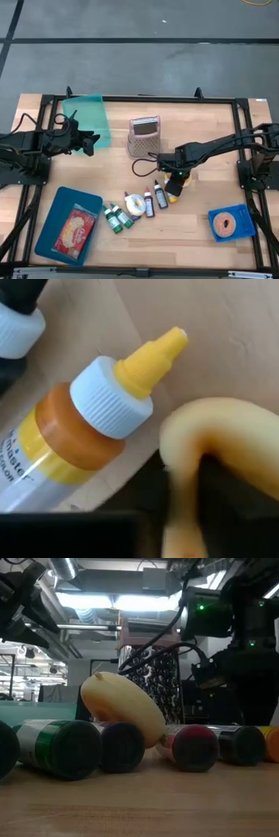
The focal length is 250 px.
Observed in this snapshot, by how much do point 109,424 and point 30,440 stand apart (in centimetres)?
2.9

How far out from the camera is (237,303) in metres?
0.086

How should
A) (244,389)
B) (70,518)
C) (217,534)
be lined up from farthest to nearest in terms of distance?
(244,389)
(217,534)
(70,518)

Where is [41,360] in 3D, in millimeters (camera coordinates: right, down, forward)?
(-41, -24, 108)

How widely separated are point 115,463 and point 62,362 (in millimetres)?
50

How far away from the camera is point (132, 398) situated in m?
0.081

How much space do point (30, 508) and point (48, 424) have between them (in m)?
0.035

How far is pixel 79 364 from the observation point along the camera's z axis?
105 millimetres

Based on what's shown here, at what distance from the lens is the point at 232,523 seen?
0.060m

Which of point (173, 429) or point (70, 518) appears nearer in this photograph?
point (70, 518)

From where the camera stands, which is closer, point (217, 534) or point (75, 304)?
point (217, 534)

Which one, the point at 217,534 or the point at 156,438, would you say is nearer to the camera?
the point at 217,534

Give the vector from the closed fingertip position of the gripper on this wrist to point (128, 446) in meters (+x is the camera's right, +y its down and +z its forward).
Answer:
(-0.023, -0.005, 0.006)

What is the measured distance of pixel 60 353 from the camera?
0.106m

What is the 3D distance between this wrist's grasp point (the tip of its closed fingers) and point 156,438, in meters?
0.014

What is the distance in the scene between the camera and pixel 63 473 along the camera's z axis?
0.297 feet

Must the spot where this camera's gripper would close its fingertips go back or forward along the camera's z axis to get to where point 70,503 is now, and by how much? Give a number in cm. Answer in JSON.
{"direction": "forward", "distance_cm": 2.4}

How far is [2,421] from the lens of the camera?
12.3 cm

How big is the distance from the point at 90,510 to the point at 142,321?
0.310ft

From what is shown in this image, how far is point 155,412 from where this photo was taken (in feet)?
0.347

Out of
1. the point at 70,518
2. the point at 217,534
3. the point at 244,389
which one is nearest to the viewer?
the point at 70,518

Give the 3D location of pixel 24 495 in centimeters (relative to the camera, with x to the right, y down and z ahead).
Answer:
(-4.2, 2.8, 9.5)

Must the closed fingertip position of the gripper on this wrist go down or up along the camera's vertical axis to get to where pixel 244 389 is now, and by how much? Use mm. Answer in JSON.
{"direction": "up", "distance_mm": 29}

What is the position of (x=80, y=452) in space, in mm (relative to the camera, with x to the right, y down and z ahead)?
(-19, 11, 86)

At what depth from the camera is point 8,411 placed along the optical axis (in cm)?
12.0
